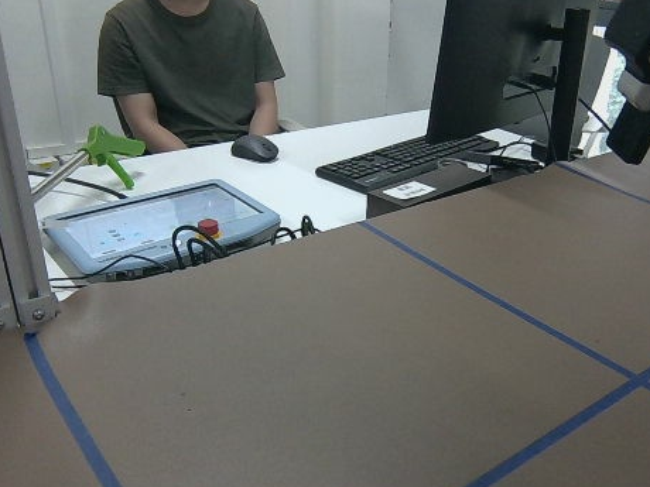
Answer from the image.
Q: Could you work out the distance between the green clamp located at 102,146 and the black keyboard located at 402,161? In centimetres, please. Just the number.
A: 56.5
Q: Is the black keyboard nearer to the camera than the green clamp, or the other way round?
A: green clamp
